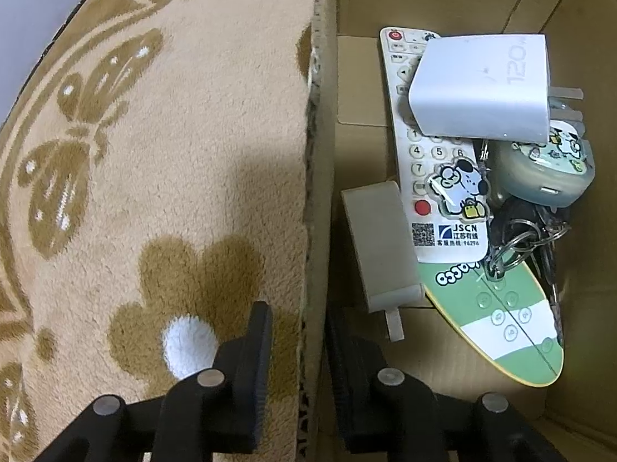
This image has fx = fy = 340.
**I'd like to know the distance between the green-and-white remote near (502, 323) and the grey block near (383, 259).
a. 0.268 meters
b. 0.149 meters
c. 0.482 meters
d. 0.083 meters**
d.

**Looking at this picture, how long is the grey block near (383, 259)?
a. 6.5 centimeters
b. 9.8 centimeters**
a.

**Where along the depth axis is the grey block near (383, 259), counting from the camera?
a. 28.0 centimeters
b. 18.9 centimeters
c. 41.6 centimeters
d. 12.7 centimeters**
d.

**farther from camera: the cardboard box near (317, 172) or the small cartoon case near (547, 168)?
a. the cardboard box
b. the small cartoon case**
b.

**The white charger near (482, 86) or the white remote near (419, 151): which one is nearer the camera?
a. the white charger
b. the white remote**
a.

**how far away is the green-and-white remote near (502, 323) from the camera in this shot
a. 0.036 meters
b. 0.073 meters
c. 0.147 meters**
c.

